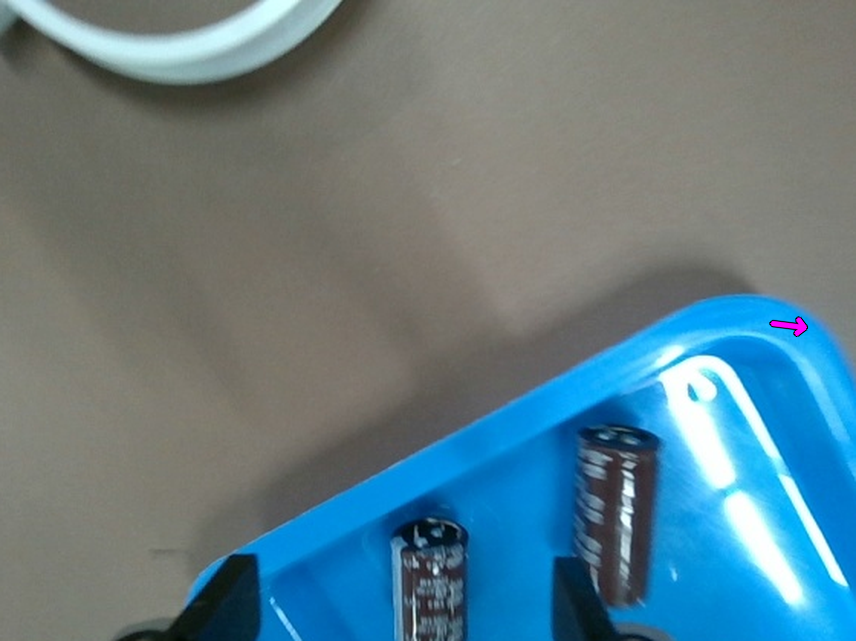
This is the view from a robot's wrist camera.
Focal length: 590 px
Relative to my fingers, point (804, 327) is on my right.
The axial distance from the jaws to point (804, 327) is 2.4 centimeters.
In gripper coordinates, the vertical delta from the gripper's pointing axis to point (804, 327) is 7.4 centimeters up.
